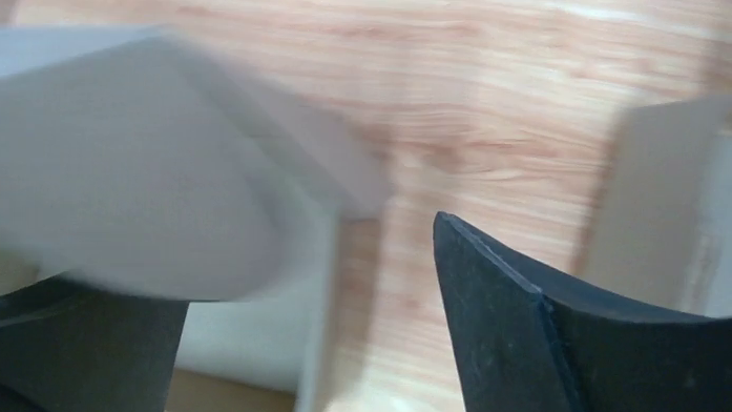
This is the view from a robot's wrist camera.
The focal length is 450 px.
Question: Which way, and how far, should the hand shift sideways to be centered on the box @ (677, 240)?
Answer: 18.0 centimetres to the right

Question: Would the box @ (677, 240) remain out ahead of the end effector after it moves 4.1 centimetres forward? Return a boolean.
Answer: false

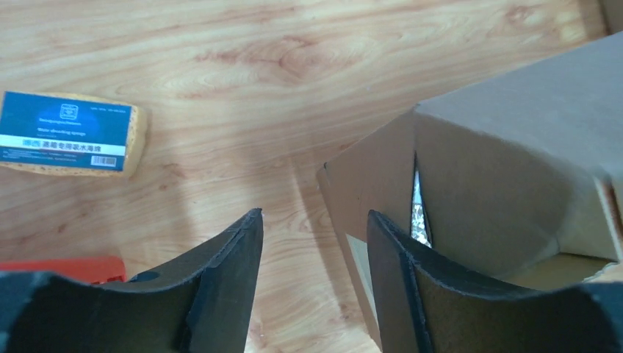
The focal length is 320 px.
Question: Which way, and how far, should the hand shift sideways to be centered on the box @ (516, 140)?
Answer: 5.4 centimetres to the right

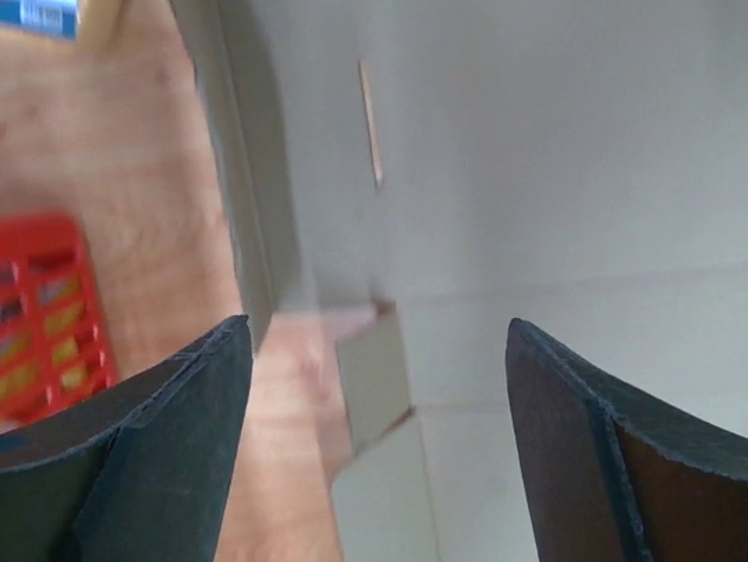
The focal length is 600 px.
Question: Which way, and how far, should the hand shift sideways to be centered on the box @ (599, 127)?
Answer: 10.1 centimetres to the right

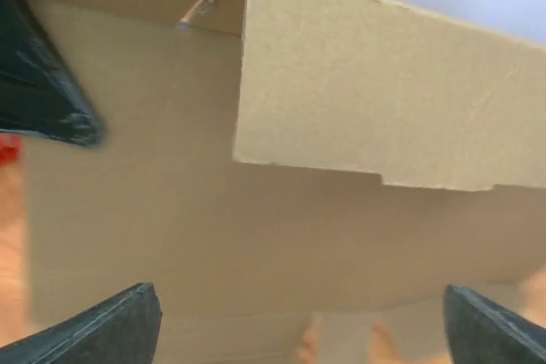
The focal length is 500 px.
Question: Which way, and how far, should the hand shift sideways to be centered on the box @ (358, 153)?
Answer: 2.6 centimetres to the right

